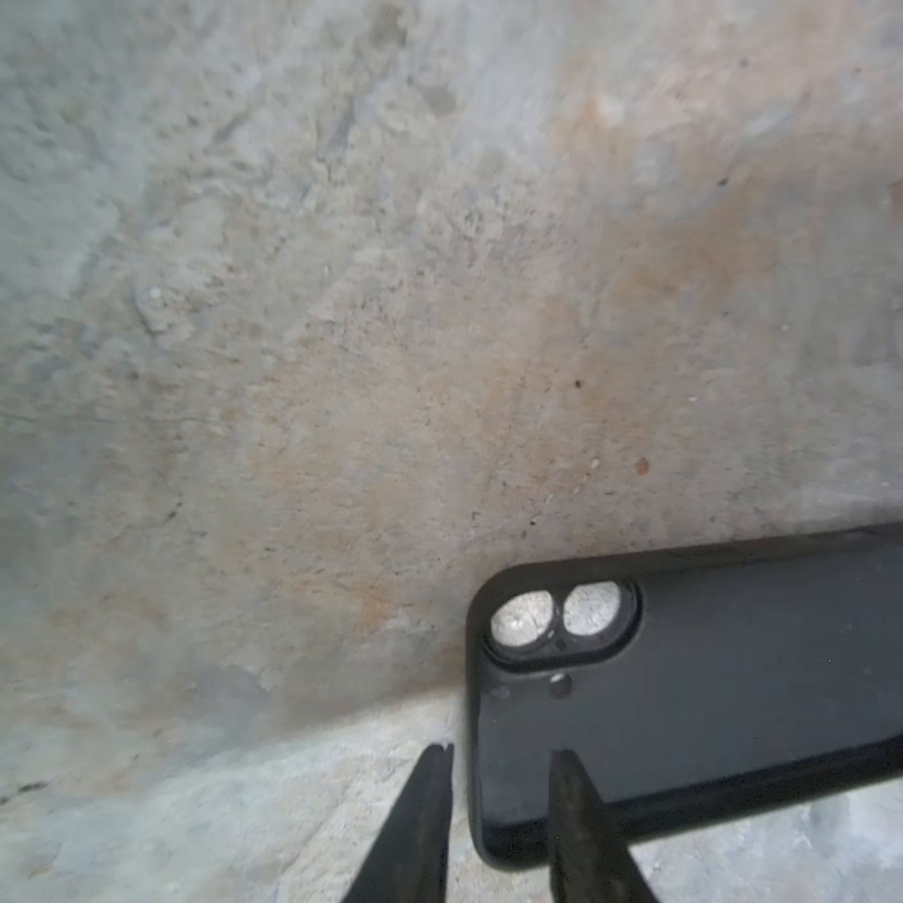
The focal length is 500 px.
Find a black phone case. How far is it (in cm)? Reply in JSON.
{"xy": [716, 716], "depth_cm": 13.9}
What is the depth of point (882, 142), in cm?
11.6
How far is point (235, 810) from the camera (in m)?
0.113
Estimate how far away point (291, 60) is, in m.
0.087
